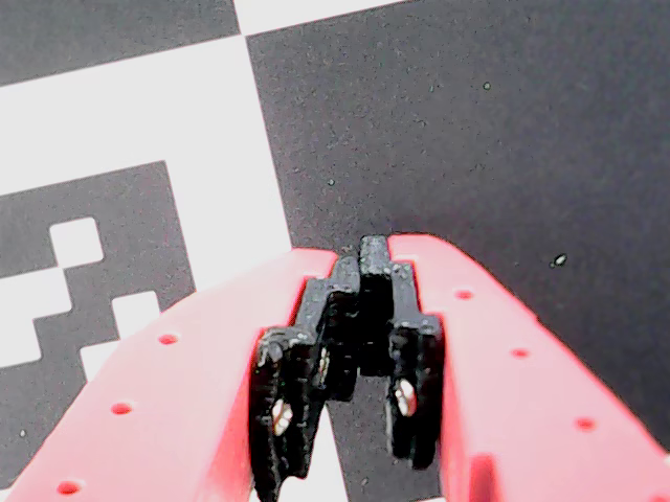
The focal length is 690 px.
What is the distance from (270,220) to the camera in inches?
3.70

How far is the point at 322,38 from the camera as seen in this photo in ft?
0.30

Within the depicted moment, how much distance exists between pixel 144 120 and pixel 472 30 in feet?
0.15

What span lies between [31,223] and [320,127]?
43 millimetres

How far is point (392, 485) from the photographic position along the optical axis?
0.325 feet

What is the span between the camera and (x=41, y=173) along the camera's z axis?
94mm

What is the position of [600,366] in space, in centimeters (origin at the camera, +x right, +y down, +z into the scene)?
(3.4, 1.7, 9.6)

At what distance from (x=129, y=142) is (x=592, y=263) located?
0.07 m

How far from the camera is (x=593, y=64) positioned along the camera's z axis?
9.1cm

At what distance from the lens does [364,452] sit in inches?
3.90

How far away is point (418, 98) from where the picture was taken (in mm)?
92

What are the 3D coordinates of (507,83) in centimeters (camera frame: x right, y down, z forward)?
(2.0, -2.2, 9.1)

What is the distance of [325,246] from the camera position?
94 millimetres

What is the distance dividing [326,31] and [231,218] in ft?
0.09

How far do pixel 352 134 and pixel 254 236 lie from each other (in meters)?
0.02

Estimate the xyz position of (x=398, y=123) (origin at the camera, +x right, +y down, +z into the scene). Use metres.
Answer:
(0.005, -0.017, 0.092)

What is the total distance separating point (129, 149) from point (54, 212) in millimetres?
14

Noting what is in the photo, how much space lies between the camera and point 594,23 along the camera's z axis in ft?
0.30
